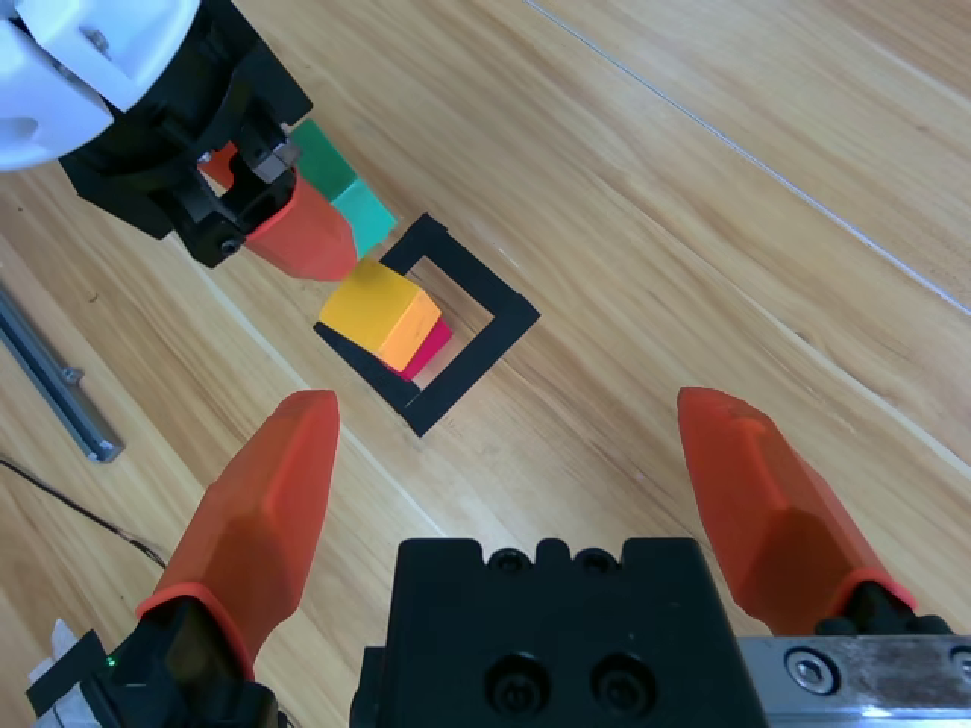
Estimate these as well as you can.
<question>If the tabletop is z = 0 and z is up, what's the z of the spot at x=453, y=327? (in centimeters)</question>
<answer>0.0cm.</answer>
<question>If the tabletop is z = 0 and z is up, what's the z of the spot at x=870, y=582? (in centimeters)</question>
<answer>24.0cm.</answer>
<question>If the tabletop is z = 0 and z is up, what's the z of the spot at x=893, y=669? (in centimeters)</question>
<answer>25.6cm.</answer>
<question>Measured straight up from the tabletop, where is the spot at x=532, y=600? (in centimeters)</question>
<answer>26.3cm.</answer>
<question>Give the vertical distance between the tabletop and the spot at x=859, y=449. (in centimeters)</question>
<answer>0.0cm.</answer>
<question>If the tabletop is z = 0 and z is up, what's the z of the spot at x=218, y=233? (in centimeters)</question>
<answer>19.9cm.</answer>
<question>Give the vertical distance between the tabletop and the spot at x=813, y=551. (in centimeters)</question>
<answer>23.3cm.</answer>
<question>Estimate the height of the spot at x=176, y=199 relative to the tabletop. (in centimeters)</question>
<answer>20.0cm.</answer>
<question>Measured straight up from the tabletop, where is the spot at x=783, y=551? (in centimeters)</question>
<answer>22.8cm.</answer>
